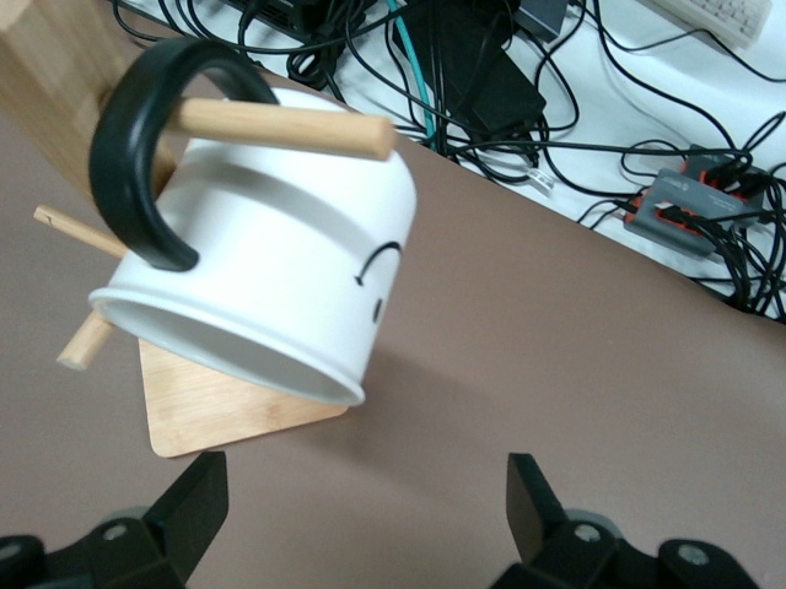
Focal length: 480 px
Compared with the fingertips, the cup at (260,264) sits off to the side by 28 millimetres left.
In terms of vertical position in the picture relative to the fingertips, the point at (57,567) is further down.
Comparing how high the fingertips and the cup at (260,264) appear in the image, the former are lower.
